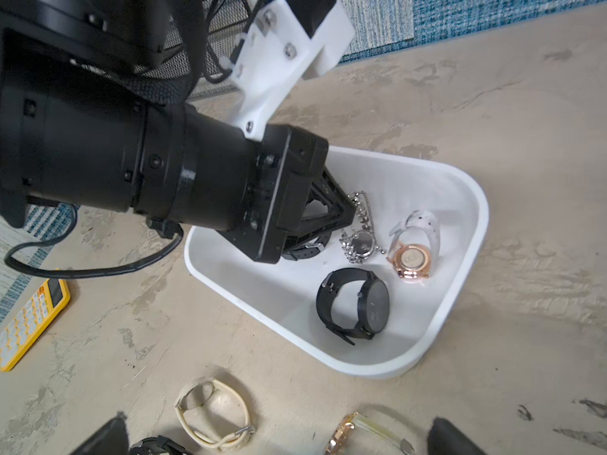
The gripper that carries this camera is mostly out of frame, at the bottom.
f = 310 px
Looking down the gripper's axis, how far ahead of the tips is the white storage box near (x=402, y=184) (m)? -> Estimated 0.207 m.
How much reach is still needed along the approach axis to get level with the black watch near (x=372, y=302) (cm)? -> The black watch near (x=372, y=302): 14.2 cm.
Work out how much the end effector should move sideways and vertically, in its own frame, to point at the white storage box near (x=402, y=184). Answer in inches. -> The gripper should go 4.2 in right and 1.2 in up.
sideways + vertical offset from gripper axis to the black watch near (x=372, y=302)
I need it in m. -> Aligning the claw with the black watch near (x=372, y=302) in the gripper's frame takes 0.072 m right and 0.043 m down.
